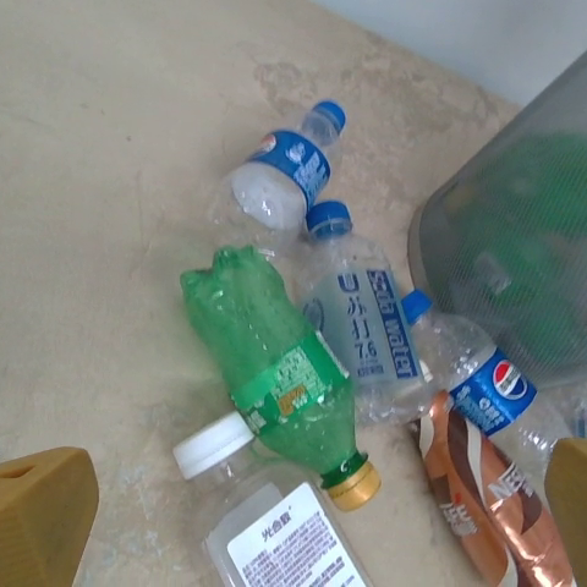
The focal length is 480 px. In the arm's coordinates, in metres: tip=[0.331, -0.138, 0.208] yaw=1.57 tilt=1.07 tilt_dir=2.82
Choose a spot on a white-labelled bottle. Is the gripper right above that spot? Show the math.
White-labelled bottle: at (270, 531)
Going straight down, the gripper lands at: (127, 523)
Error right in the picture ≈ 0.060 m
Error up in the picture ≈ -0.003 m
Picture right, in the arm's axes = (cos(yaw), sin(yaw)) = (cos(1.57), sin(1.57)) = (0.001, 1.000)
Picture up, in the arm's axes = (-sin(yaw), cos(yaw)) = (-1.000, 0.001)
Move = error right × picture right + error up × picture up = 0.060 × (0.001, 1.000) + (-0.003) × (-1.000, 0.001) = (0.003, 0.060) m
Goal = tip + move = (0.331, -0.138) + (0.003, 0.060) = (0.334, -0.078) m
Length of the move = √(0.003² + 0.060²) = 0.060 m
Lined up (within 0.02 m)? 0.060 ≥ 0.02, so no
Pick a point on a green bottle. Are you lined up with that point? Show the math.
Green bottle: at (291, 391)
Going straight down, the gripper lands at: (127, 523)
Error right in the picture ≈ 0.059 m
Error up in the picture ≈ 0.062 m
Picture right, in the arm's axes = (cos(yaw), sin(yaw)) = (cos(1.57), sin(1.57)) = (0.001, 1.000)
Picture up, in the arm's axes = (-sin(yaw), cos(yaw)) = (-1.000, 0.001)
Move = error right × picture right + error up × picture up = 0.059 × (0.001, 1.000) + 0.062 × (-1.000, 0.001) = (-0.062, 0.059) m
Goal = tip + move = (0.331, -0.138) + (-0.062, 0.059) = (0.269, -0.079) m
Length of the move = √((-0.062)² + 0.059²) = 0.086 m
Lined up (within 0.02 m)? 0.086 ≥ 0.02, so no
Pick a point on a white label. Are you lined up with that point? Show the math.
White label: at (291, 547)
Going straight down, the gripper lands at: (127, 523)
Error right in the picture ≈ 0.072 m
Error up in the picture ≈ -0.009 m
Picture right, in the arm's axes = (cos(yaw), sin(yaw)) = (cos(1.57), sin(1.57)) = (0.001, 1.000)
Picture up, in the arm's axes = (-sin(yaw), cos(yaw)) = (-1.000, 0.001)
Move = error right × picture right + error up × picture up = 0.072 × (0.001, 1.000) + (-0.009) × (-1.000, 0.001) = (0.009, 0.072) m
Goal = tip + move = (0.331, -0.138) + (0.009, 0.072) = (0.340, -0.066) m
Length of the move = √(0.009² + 0.072²) = 0.073 m
Lined up (within 0.02 m)? 0.073 ≥ 0.02, so no
